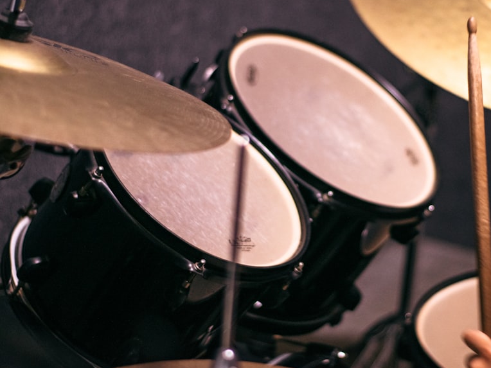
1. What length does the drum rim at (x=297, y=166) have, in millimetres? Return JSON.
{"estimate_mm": 299}
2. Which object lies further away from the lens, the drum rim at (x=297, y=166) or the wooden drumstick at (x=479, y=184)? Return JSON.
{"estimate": "drum rim"}
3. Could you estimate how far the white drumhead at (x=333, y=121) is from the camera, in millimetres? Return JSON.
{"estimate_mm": 1321}
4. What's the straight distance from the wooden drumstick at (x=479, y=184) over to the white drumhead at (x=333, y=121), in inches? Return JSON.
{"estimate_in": 17.1}
